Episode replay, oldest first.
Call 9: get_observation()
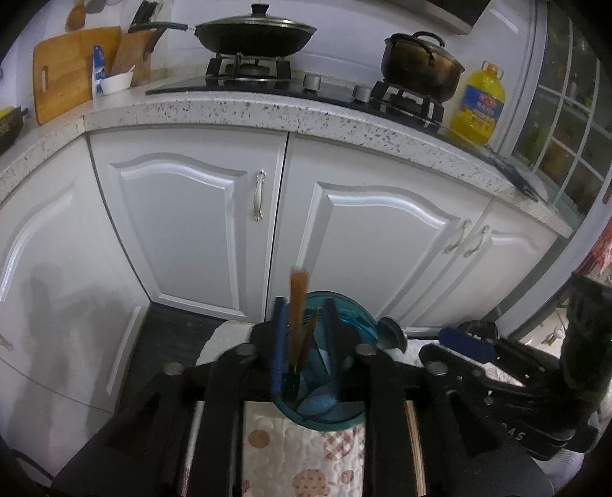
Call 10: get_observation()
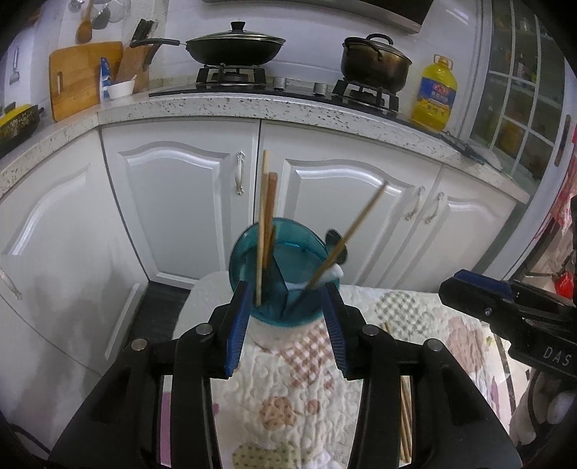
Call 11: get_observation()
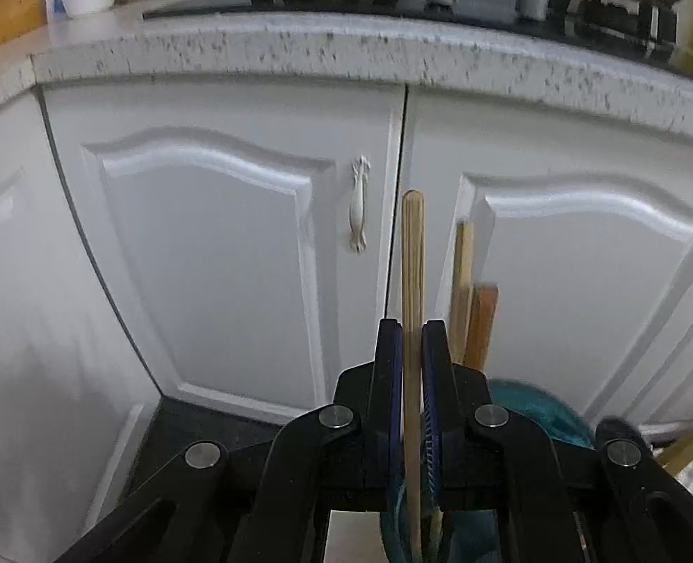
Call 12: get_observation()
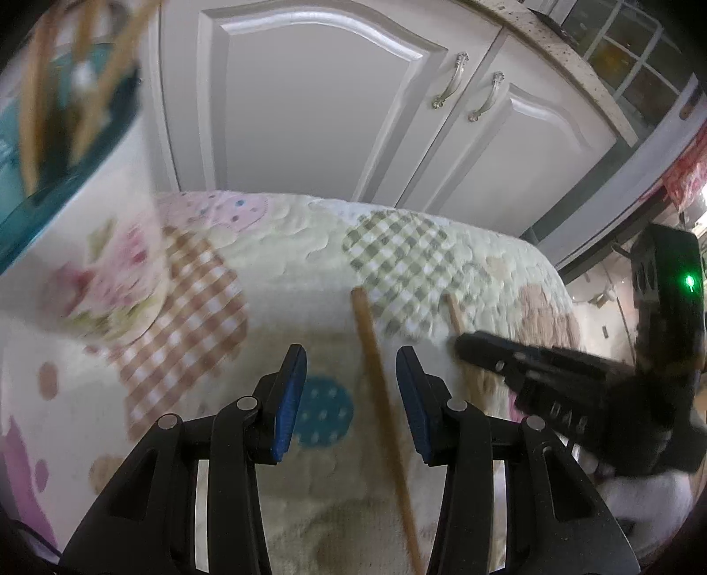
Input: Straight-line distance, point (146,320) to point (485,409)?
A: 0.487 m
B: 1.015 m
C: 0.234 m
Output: C: 0.234 m
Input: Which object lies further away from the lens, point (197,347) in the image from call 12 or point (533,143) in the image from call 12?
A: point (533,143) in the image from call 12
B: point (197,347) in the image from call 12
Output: A: point (533,143) in the image from call 12
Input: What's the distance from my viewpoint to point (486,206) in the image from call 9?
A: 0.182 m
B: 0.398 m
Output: B: 0.398 m
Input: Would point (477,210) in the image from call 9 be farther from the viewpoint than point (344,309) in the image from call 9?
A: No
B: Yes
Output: B: Yes
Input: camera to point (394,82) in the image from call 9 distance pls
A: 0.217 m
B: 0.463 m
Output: B: 0.463 m
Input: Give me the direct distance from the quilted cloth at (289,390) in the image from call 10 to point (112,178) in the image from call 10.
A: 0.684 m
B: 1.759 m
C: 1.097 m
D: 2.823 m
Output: A: 0.684 m
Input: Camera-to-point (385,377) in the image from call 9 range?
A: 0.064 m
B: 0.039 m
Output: A: 0.064 m
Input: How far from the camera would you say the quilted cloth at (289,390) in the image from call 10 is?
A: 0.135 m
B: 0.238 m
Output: B: 0.238 m
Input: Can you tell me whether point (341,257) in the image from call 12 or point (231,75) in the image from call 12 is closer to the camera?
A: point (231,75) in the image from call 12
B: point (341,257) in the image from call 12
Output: B: point (341,257) in the image from call 12
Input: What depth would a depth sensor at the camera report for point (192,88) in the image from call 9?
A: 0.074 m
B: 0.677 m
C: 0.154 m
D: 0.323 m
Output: D: 0.323 m
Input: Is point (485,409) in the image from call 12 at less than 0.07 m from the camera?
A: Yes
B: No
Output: B: No
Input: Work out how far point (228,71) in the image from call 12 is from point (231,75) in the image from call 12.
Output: 0.008 m
